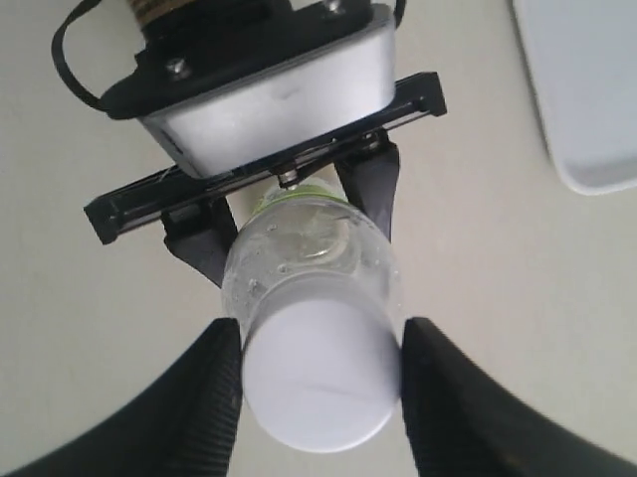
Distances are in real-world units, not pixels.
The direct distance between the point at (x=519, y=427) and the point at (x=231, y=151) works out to 10 cm.
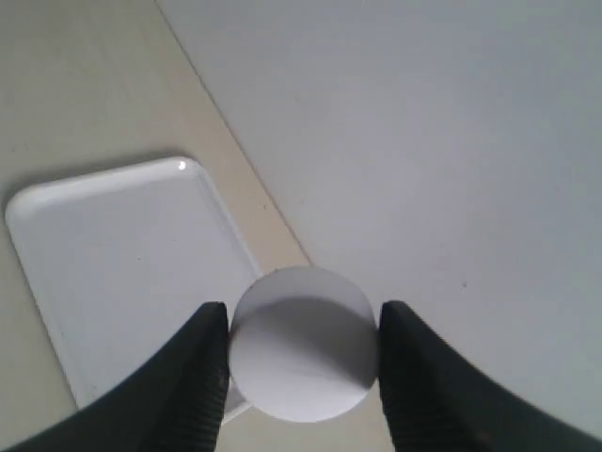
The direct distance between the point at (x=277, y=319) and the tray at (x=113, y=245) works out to 37 cm.
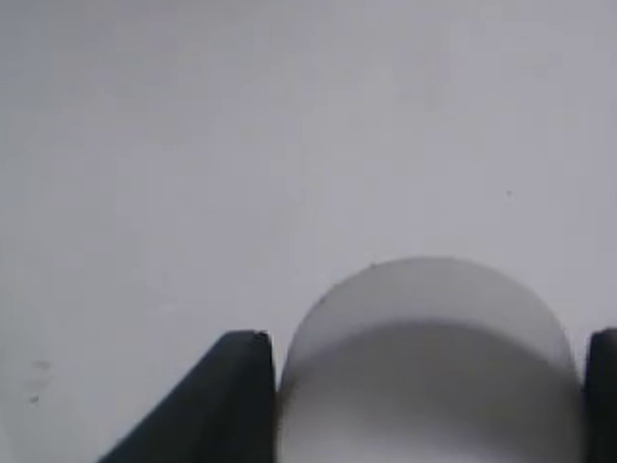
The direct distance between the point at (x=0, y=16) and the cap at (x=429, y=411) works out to 18 cm.
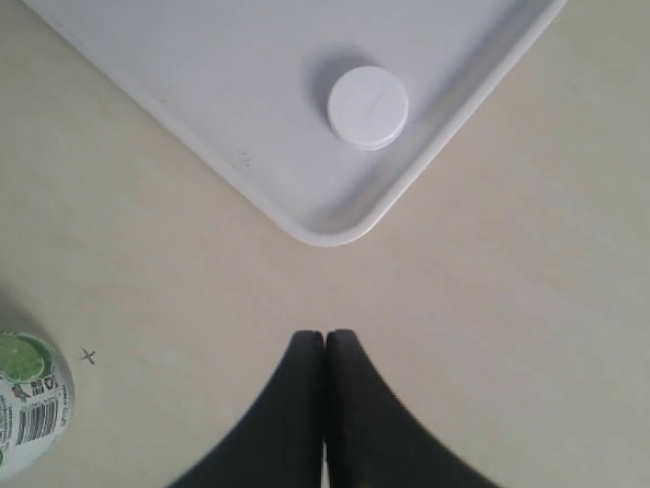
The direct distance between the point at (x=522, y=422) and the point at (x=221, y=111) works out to 22 cm.
